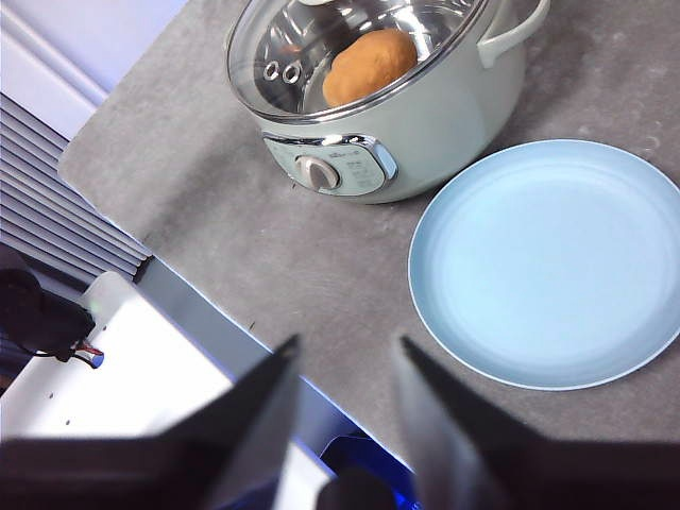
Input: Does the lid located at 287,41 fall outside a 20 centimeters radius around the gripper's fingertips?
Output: yes
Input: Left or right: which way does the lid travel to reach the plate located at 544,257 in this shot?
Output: right
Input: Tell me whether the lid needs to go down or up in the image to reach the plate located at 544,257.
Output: down
